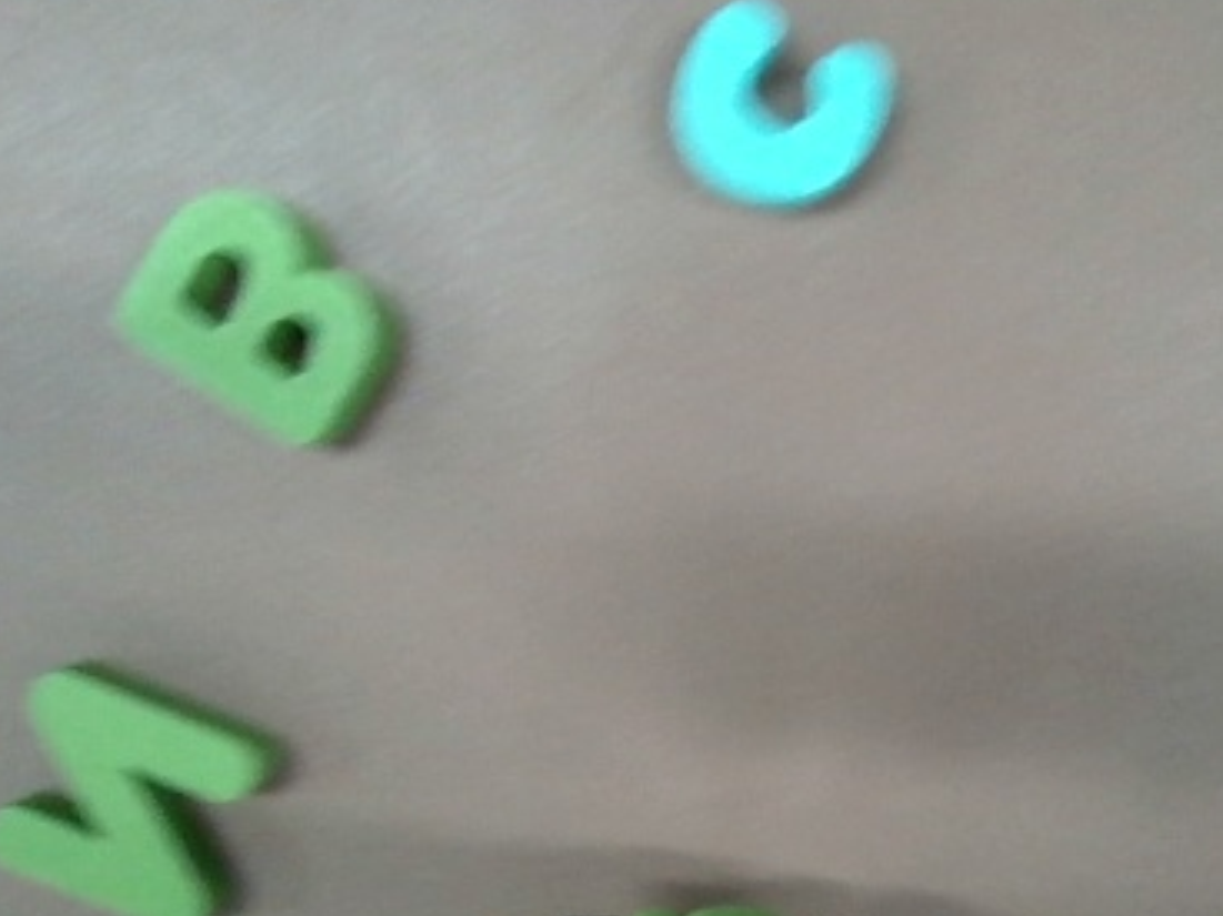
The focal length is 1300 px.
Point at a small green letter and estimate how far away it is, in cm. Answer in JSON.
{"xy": [231, 304], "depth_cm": 17.2}
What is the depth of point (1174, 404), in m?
0.17
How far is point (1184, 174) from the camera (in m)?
0.17
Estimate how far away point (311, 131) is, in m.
0.17
